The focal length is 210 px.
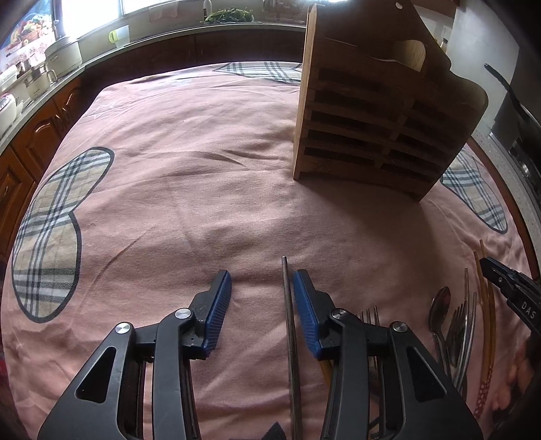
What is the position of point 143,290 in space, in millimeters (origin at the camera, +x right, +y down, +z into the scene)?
(-74, 44, 113)

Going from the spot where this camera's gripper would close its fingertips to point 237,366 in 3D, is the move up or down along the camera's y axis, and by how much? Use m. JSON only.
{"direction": "down", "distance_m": 0.045}

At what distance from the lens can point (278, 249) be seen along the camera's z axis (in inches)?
5.33

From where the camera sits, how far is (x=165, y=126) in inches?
8.26

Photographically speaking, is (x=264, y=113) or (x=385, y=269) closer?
(x=385, y=269)

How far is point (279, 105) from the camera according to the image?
9.30 inches

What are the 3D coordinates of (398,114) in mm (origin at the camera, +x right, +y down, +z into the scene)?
(94, -73, 105)

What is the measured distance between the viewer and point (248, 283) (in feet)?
0.401

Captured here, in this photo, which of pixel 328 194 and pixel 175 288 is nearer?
pixel 175 288

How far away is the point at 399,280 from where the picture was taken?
0.124m

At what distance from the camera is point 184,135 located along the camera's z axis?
198 mm

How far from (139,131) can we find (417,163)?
29.6 cm

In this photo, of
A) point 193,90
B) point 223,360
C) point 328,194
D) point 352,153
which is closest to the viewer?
point 223,360

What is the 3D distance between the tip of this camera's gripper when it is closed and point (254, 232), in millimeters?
30

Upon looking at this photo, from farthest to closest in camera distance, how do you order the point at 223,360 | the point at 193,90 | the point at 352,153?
1. the point at 193,90
2. the point at 352,153
3. the point at 223,360

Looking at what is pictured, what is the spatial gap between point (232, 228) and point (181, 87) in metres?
0.287

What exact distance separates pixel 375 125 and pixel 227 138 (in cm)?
13.7

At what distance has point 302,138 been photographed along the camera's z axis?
0.139 m

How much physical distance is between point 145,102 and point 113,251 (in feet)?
0.843

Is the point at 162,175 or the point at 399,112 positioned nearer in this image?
the point at 399,112

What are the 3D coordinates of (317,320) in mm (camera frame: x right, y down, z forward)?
(23, 40, 76)

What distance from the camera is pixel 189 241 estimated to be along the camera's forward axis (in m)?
0.134

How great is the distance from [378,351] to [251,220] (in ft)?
0.369

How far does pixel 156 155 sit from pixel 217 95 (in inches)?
5.52

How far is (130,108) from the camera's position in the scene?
0.246 metres

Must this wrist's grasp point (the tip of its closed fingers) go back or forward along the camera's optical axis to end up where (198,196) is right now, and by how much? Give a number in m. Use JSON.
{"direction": "forward", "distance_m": 0.024}

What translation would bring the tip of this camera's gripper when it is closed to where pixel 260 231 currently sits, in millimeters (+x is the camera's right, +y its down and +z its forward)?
(0, -29, 11)
